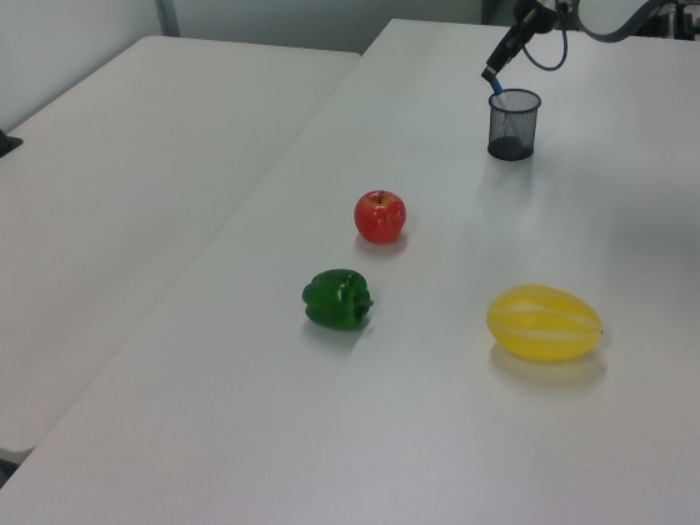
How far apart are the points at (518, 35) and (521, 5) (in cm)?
4.9
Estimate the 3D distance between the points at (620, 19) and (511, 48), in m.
0.22
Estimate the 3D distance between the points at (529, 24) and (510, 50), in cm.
4.8
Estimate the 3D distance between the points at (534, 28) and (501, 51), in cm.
6.0
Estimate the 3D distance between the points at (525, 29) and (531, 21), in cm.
1.7
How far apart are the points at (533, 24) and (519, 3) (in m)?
0.04
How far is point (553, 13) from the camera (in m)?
1.17
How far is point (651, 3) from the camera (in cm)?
97.1
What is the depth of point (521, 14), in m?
1.18
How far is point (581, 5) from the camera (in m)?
1.02
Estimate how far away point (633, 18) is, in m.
0.99
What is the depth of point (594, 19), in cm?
101.1
